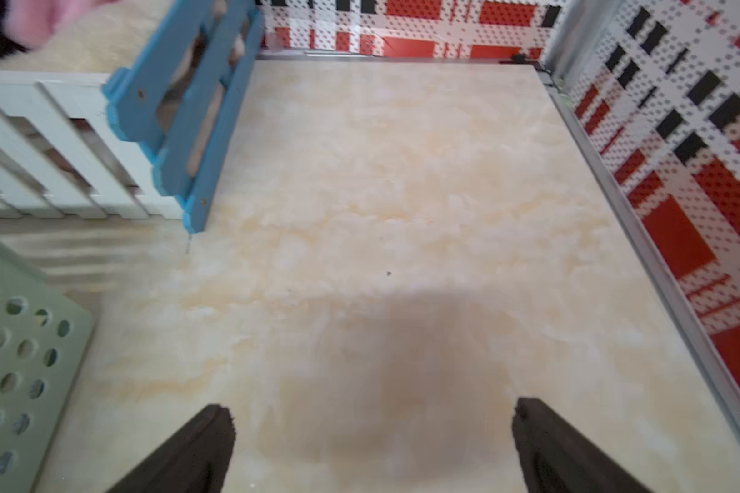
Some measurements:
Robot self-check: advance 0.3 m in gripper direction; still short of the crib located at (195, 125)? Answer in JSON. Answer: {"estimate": false}
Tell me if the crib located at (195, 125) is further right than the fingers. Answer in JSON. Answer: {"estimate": false}
